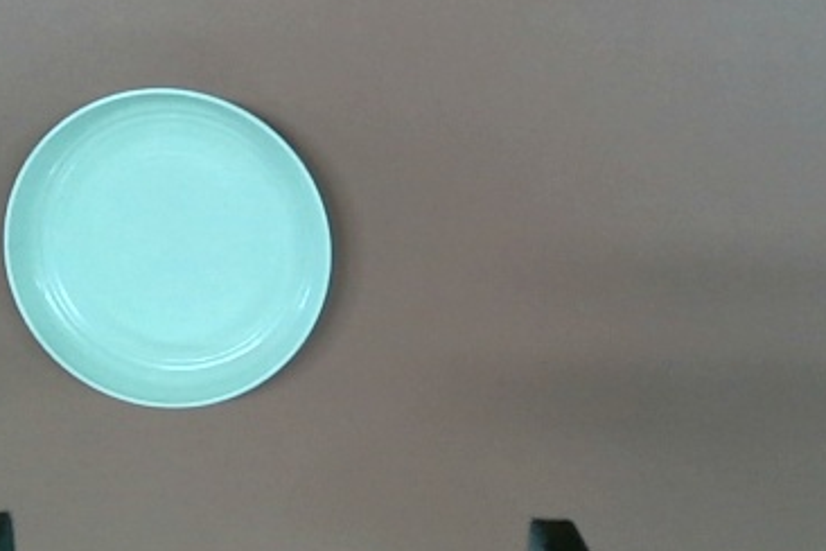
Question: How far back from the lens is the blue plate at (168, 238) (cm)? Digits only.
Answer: 54.4

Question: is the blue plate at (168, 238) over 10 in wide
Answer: No

